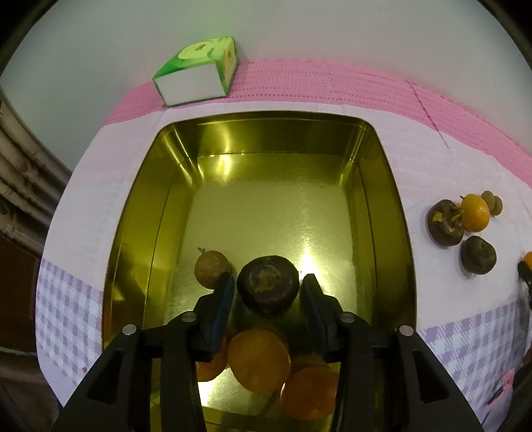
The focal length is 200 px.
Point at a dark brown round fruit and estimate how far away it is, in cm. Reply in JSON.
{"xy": [268, 281], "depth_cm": 11.4}
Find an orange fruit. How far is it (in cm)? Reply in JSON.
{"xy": [257, 356], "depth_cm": 9.2}
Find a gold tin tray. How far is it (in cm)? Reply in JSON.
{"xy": [303, 188], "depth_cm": 16.4}
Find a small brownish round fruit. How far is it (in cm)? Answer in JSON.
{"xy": [211, 264], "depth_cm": 12.4}
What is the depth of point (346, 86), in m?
0.230
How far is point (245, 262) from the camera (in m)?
0.144
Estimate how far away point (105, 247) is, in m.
0.156
